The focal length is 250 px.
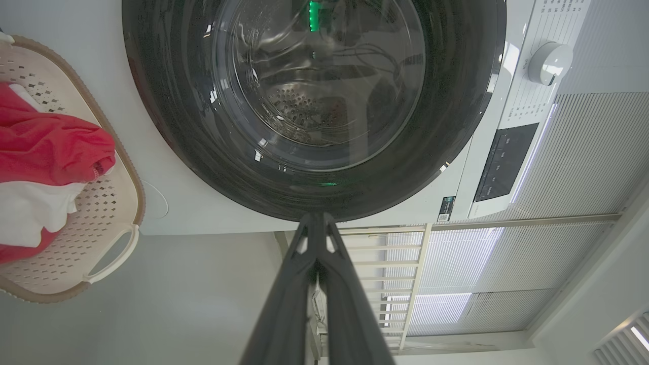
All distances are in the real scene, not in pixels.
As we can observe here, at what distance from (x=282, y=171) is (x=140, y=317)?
56.9cm

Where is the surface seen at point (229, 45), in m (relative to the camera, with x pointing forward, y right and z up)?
(0.355, -0.143, 0.220)

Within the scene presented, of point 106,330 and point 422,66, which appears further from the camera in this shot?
point 106,330

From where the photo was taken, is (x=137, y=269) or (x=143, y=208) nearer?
(x=143, y=208)

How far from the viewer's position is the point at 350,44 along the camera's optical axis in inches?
14.06

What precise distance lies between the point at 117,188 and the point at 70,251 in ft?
0.396

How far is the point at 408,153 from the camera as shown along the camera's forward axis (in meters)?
0.403

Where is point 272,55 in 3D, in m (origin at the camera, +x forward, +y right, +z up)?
(0.366, -0.081, 0.209)

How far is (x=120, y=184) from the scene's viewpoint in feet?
1.364

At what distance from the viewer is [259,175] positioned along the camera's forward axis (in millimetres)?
456

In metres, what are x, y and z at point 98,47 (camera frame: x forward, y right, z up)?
(0.352, -0.348, 0.224)

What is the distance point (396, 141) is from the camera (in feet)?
1.350

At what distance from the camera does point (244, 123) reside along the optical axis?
422 mm

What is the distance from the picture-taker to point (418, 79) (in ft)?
1.174

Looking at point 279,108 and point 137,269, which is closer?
point 279,108

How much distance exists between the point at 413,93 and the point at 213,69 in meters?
0.308

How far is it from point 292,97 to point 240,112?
0.305 feet

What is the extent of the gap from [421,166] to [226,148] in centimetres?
32.8

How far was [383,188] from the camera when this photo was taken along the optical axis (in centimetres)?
43.9

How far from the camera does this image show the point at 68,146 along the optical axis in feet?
0.968

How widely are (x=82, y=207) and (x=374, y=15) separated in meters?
0.570
